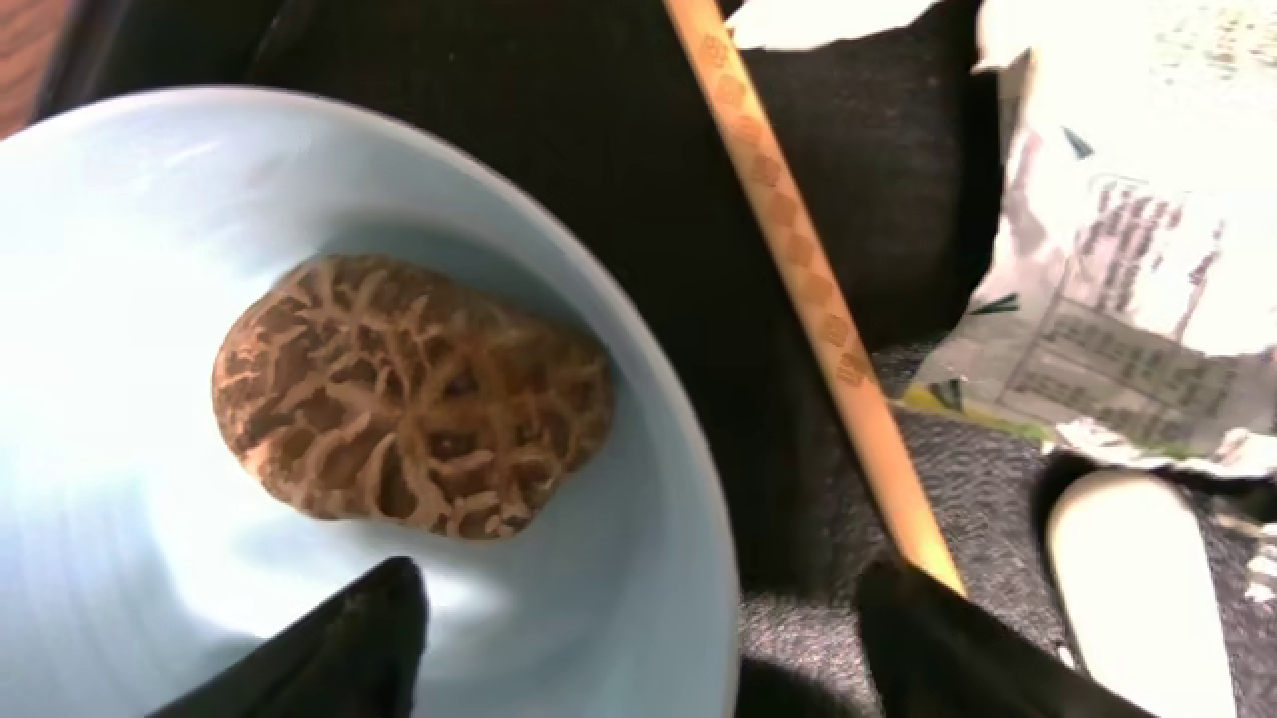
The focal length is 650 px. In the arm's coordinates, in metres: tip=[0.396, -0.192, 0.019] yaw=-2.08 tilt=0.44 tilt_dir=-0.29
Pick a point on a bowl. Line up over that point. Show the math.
Bowl: pixel (184, 188)
Where the gripper would land: (647, 551)
Offset right in the picture ≈ -0.062 m
Offset up in the picture ≈ 0.057 m
Picture right, in the arm's axes = (cos(yaw), sin(yaw)) = (cos(-2.08), sin(-2.08)) = (-0.487, -0.873)
Picture up, in the arm's axes = (-sin(yaw), cos(yaw)) = (0.873, -0.487)
Move = offset right × picture right + offset up × picture up = -0.062 × (-0.487, -0.873) + 0.057 × (0.873, -0.487) = (0.080, 0.026) m
Goal = tip + move = (0.396, -0.192) + (0.080, 0.026) = (0.476, -0.166) m
Distance to move = √(0.080² + 0.026²) = 0.084 m
Lined up before the move (within 0.02 m)? 0.084 ≥ 0.02, so no
